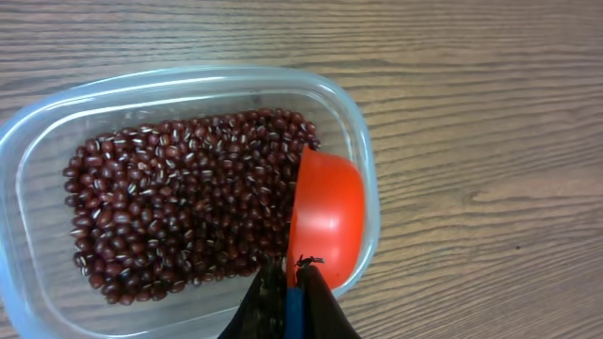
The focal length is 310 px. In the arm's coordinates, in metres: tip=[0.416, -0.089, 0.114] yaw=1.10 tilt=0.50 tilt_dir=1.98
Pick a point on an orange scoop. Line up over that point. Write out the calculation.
Orange scoop: pixel (330, 212)
Going straight down, the gripper lands at: (249, 220)
Offset right in the picture: about 0.018 m
Offset up in the picture: about 0.017 m
Picture right, in the arm's axes = (cos(yaw), sin(yaw)) = (cos(1.10), sin(1.10)) = (0.454, 0.891)
Picture up, in the arm's axes = (-sin(yaw), cos(yaw)) = (-0.891, 0.454)
Move = offset right * picture right + offset up * picture up = 0.018 * (0.454, 0.891) + 0.017 * (-0.891, 0.454) = (-0.007, 0.024) m
New position = tip + move = (0.416, -0.089) + (-0.007, 0.024) = (0.409, -0.065) m
Distance to move = sqrt((-0.007)^2 + 0.024^2) = 0.025 m
Already lined up (within 0.02 m)? 0.025 >= 0.02, so no
